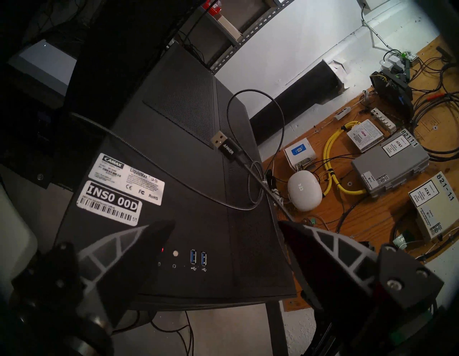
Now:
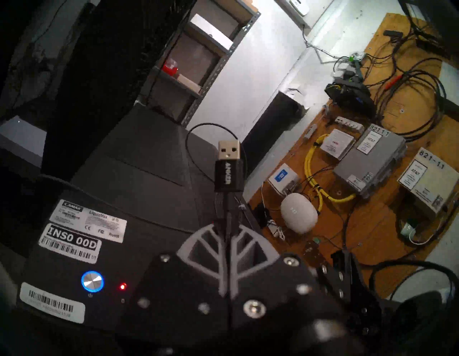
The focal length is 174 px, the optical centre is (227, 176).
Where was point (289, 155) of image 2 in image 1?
[313, 131]
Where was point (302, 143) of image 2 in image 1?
[330, 122]
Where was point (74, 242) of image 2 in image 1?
[115, 202]
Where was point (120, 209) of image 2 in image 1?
[158, 169]
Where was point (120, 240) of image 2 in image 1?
[159, 203]
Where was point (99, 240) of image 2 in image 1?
[140, 201]
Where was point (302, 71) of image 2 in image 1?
[352, 47]
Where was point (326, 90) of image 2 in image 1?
[371, 77]
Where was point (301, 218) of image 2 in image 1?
[306, 196]
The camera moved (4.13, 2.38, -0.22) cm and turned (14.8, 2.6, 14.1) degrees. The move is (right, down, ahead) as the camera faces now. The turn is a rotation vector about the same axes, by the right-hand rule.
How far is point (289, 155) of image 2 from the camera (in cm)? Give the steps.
In image 1: (313, 131)
Lens distortion: small
Corrected for the turn = (313, 131) rotated by (-14.8, -2.6, -14.1) degrees = (293, 160)
Shift in y = 160 − 155 = 5 px, too small to triangulate
Depth ≈ 150.7 cm
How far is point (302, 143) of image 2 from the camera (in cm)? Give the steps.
In image 1: (330, 122)
Lens distortion: too large to triangulate
Depth ≈ 143.8 cm
